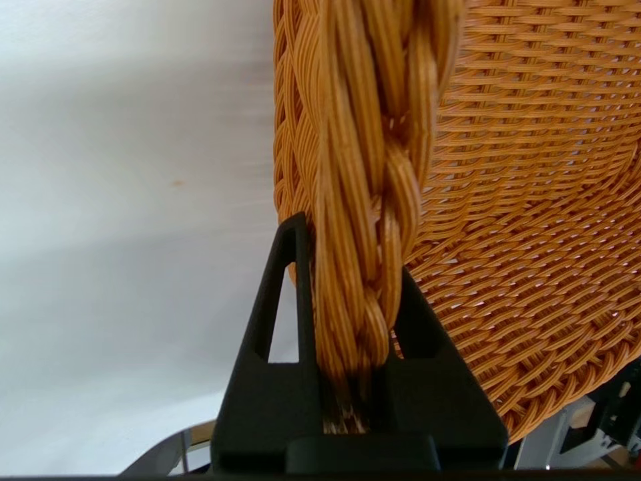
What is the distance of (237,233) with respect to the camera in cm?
19.1

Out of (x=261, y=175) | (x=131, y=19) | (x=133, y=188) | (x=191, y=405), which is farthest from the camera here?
(x=191, y=405)

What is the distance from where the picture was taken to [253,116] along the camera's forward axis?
0.174 meters

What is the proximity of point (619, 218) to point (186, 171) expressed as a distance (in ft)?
0.736

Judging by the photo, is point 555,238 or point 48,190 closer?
point 48,190

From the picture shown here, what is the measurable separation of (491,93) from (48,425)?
0.240 m

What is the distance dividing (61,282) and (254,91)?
0.106 m

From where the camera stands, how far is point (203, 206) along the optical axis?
0.178m

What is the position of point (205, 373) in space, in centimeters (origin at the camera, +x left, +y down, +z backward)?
(5.7, 6.7, -21.1)

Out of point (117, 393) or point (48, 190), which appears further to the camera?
point (117, 393)

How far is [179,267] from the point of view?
0.184 meters

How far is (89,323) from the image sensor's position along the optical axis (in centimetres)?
17.4

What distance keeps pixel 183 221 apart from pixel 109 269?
0.116 ft

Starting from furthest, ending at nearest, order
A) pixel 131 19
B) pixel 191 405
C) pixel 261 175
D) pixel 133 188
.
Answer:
pixel 191 405
pixel 261 175
pixel 133 188
pixel 131 19

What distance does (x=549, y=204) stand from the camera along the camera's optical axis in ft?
0.782

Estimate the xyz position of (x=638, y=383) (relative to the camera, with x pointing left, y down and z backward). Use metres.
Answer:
(-0.340, 0.154, -0.471)

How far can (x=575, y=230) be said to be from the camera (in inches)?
9.01

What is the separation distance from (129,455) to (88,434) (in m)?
0.027

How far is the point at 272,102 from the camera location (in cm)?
17.5

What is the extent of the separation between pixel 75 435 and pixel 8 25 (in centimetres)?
16.9

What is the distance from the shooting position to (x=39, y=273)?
0.517 ft

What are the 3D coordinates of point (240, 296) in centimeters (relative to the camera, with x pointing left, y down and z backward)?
(3.8, 2.7, -20.4)

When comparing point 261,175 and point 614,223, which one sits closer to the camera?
point 261,175
